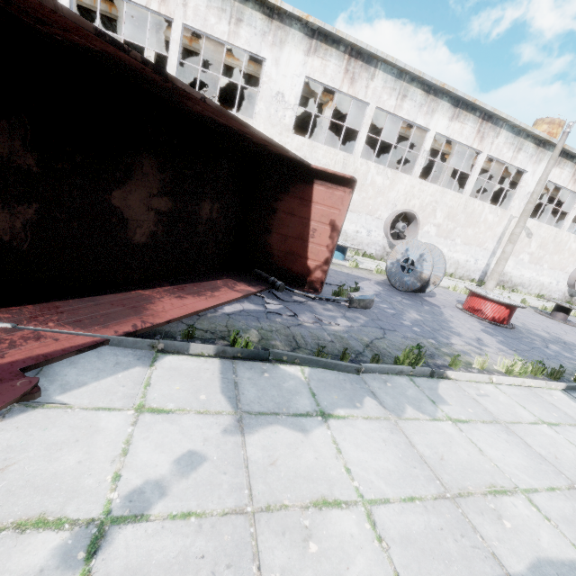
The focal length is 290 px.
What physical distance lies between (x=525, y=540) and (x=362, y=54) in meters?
18.3

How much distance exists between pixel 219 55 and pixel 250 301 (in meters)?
15.9

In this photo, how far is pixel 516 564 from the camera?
236cm

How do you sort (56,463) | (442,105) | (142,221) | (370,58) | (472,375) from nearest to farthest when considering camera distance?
1. (56,463)
2. (142,221)
3. (472,375)
4. (370,58)
5. (442,105)

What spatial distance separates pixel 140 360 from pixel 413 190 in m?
18.3

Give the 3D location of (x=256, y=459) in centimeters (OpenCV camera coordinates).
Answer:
(-29, 157, 264)

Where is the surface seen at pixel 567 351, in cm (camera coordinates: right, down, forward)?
(928, 211, 956)

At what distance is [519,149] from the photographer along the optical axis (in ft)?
60.0

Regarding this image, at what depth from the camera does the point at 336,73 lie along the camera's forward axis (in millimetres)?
14344

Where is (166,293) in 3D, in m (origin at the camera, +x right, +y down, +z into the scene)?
(-2.19, 0.10, 5.16)

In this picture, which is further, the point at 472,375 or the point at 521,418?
the point at 472,375

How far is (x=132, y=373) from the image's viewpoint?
3.19 meters

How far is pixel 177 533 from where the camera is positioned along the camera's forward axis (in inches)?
76.6

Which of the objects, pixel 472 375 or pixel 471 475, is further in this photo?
pixel 472 375

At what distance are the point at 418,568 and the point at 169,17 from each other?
17.9m

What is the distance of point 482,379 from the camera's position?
547cm

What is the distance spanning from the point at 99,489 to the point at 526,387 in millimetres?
7254

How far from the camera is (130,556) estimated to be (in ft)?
5.80

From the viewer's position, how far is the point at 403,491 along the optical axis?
2729 millimetres

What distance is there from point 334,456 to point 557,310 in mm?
18943

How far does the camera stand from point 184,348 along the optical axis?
3.83m

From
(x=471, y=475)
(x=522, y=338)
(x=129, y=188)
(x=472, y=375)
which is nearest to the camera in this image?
(x=471, y=475)

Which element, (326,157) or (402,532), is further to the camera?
(326,157)
